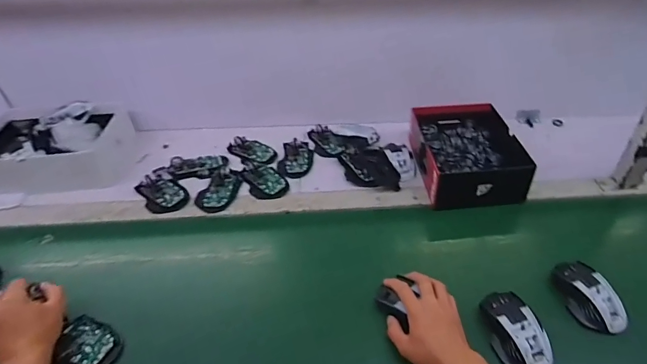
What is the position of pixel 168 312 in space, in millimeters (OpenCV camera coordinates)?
(-223, 191, 628)

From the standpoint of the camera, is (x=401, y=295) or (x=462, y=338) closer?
(x=462, y=338)

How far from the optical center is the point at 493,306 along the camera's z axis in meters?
0.55

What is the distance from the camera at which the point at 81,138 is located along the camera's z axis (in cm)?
81.9

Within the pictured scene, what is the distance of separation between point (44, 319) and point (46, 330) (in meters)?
0.01

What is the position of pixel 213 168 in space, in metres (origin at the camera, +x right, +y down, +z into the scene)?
(-0.222, -0.030, 0.862)

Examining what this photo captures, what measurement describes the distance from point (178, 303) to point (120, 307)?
7.8cm

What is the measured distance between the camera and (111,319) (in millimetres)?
619

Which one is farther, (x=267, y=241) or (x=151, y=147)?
(x=151, y=147)

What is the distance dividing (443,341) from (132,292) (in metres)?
0.46

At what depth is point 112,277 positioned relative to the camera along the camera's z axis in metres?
0.67

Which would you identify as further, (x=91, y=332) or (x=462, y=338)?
(x=91, y=332)

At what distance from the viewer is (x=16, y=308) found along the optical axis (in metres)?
0.54

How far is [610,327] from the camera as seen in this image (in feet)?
1.67

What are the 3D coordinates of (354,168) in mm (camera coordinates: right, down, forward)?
(67, -28, 810)

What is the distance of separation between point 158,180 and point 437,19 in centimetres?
77.6

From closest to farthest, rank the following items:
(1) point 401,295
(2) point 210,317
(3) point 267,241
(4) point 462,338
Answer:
(4) point 462,338, (1) point 401,295, (2) point 210,317, (3) point 267,241

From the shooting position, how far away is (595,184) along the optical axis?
74.3 cm

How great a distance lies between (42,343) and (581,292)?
706 millimetres

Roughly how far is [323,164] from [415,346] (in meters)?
0.44

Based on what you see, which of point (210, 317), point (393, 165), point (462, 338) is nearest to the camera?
point (462, 338)

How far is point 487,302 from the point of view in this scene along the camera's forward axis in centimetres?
55.0

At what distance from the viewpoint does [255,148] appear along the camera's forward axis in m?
0.90
